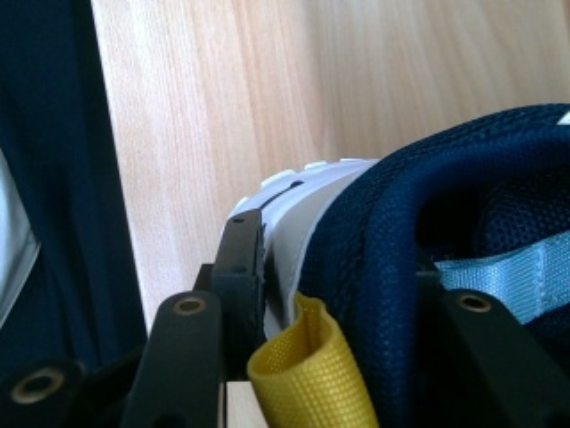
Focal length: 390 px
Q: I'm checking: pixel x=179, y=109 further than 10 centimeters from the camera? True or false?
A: True.
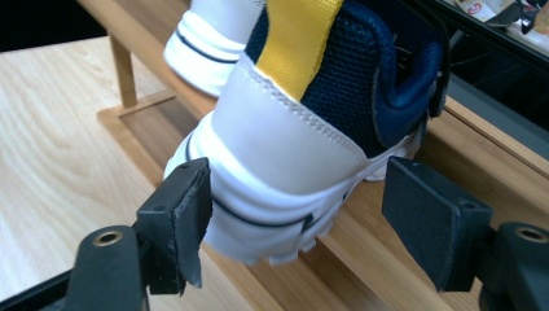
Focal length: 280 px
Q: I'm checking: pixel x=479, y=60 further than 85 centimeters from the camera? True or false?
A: True.
